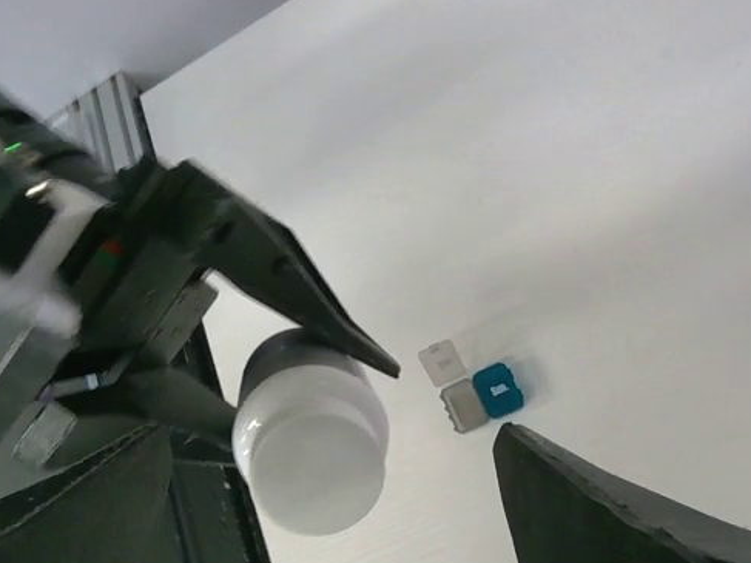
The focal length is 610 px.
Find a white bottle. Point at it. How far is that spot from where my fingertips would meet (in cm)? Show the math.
Where the fingertips would meet: pixel (332, 436), depth ≈ 14.9 cm
White bottle: pixel (310, 426), depth ≈ 17.0 cm
Ahead = object depth - fingertip depth = 17.0 - 14.9 = 2.1 cm
Right of the fingertips ≈ -0.6 cm
Down from the fingertips ≈ 0.0 cm
Distance = √(ahead² + right² + down²) = √(2.1² + (-0.6)² + 0.0²) = 2.2 cm
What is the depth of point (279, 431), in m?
0.170
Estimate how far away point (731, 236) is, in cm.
45.4
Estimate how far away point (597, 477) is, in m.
0.106
